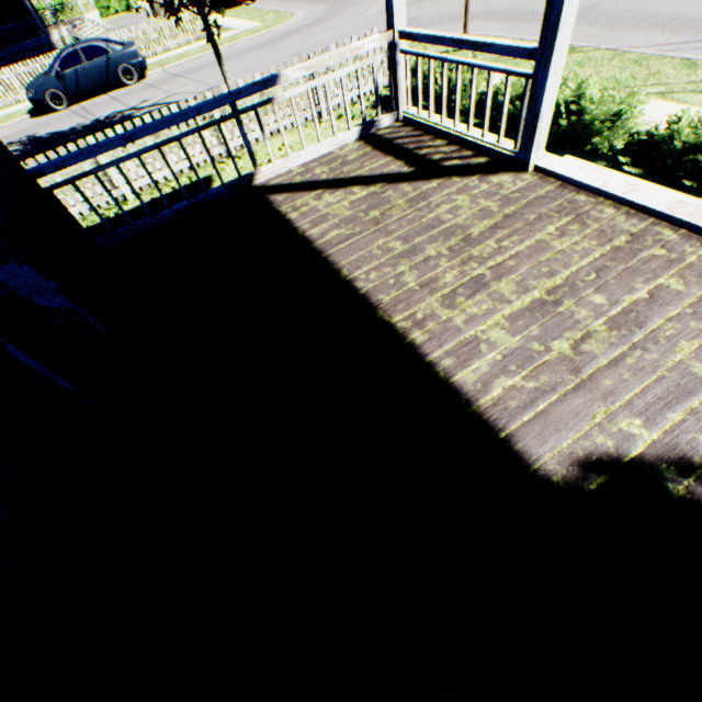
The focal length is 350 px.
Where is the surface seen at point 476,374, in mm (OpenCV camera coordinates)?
(915, 172, 2559)

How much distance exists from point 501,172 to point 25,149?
1580cm

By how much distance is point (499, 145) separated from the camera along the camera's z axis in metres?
4.27

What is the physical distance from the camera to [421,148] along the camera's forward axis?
15.9 feet

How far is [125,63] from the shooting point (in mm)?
14633

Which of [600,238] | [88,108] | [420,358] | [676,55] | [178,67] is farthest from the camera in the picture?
[178,67]

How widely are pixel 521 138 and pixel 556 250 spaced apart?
162cm

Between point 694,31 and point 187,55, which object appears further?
point 187,55

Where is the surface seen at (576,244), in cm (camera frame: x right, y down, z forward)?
(205, -97, 319)

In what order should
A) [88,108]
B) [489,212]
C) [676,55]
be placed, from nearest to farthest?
[489,212] → [676,55] → [88,108]

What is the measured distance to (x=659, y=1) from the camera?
9805 mm

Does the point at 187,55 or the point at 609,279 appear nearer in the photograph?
the point at 609,279

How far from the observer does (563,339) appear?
8.56 ft

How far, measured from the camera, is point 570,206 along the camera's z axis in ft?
11.6

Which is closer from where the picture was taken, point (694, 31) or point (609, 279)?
point (609, 279)

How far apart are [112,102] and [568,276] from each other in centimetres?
1828

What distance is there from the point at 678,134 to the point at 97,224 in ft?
33.0

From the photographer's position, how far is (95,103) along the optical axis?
14.4 meters

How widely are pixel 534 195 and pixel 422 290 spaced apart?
5.91 feet

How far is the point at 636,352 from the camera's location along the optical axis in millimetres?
2443

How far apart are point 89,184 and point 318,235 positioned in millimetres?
6500

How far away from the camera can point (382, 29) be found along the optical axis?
8.30 meters

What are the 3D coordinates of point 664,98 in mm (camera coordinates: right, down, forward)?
(5615, -4533, 6293)
